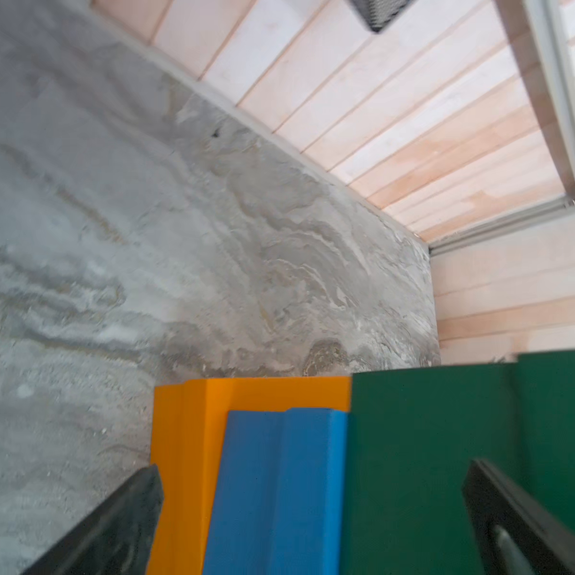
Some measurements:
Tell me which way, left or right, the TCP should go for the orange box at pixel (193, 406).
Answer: left
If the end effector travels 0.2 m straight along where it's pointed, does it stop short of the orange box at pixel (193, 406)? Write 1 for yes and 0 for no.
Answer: 0
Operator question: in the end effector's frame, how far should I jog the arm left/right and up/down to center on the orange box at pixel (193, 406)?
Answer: 0.099 m to the left / 0.108 m down
